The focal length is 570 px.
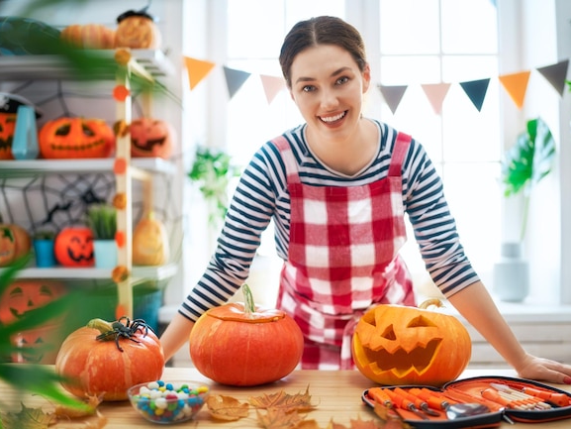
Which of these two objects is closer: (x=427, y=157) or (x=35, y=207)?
(x=427, y=157)

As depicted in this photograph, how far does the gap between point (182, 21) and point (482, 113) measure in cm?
142

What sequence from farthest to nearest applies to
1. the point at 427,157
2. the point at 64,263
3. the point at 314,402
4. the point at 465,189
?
the point at 465,189 → the point at 64,263 → the point at 427,157 → the point at 314,402

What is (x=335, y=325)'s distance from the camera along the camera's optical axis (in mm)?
1383

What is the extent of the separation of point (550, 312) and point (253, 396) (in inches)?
67.4

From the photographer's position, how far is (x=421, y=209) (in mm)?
1231

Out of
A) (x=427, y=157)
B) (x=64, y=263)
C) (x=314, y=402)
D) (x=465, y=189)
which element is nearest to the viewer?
(x=314, y=402)

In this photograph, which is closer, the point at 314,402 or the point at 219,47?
the point at 314,402

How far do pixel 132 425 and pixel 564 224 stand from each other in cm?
204

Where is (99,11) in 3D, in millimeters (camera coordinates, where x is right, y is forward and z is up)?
(-75, 229, 82)

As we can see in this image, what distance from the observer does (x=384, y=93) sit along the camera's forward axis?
232cm

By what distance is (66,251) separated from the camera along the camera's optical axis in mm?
2148

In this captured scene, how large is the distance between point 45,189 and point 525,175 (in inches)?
79.1

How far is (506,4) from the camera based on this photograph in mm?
2599

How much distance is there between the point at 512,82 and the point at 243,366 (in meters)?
1.85

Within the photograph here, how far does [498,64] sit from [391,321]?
6.84ft

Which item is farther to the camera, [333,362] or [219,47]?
[219,47]

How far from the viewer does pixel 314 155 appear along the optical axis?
1262 millimetres

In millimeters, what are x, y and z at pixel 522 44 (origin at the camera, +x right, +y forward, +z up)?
(1085, 2593, 780)

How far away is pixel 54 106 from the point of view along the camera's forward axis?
2.41 m

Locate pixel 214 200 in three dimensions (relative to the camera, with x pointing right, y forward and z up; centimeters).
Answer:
(-32, 255, 6)

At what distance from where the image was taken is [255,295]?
96.8 inches

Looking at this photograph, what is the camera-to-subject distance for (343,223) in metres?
1.28
